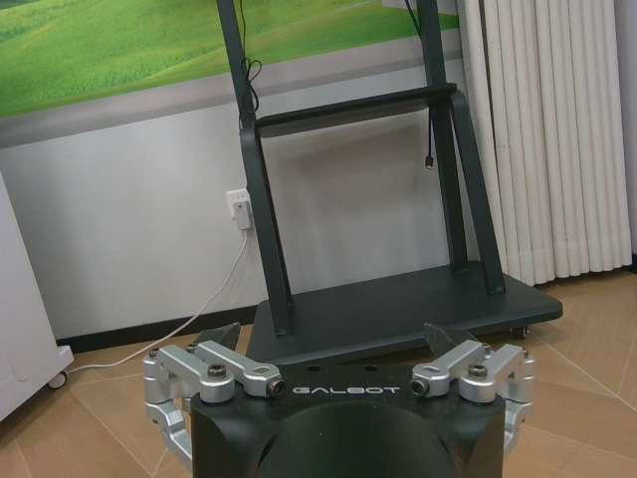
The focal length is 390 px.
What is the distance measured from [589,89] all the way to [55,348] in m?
1.569

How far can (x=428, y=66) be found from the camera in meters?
1.050

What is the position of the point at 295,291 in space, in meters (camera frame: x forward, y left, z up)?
(1.267, 0.061, -0.160)

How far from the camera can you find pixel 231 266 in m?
1.253

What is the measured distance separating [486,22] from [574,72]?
26.9cm

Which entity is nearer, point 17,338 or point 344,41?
point 17,338

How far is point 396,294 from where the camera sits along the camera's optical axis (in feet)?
3.499

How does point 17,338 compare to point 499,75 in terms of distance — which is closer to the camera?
point 17,338

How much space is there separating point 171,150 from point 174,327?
56.6 cm

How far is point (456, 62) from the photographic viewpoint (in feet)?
3.767

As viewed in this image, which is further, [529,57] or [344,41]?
[344,41]

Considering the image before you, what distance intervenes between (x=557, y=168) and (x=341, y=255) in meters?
0.655

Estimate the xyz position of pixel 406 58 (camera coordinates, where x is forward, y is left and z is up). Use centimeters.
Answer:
(114.6, -27.4, 54.3)

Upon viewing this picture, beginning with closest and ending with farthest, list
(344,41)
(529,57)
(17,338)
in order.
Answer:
(17,338) → (529,57) → (344,41)

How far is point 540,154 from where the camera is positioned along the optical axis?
1.054m

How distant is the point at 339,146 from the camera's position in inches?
46.77

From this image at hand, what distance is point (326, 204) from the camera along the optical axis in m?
1.221

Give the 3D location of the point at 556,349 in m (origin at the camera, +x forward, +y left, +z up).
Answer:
(0.820, -0.515, -0.227)

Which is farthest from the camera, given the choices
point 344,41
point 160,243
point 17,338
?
point 160,243

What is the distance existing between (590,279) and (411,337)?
680 mm

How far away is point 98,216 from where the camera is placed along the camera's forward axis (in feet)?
4.009

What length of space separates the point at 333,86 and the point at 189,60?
431 mm

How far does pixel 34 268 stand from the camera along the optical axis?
124.3 cm
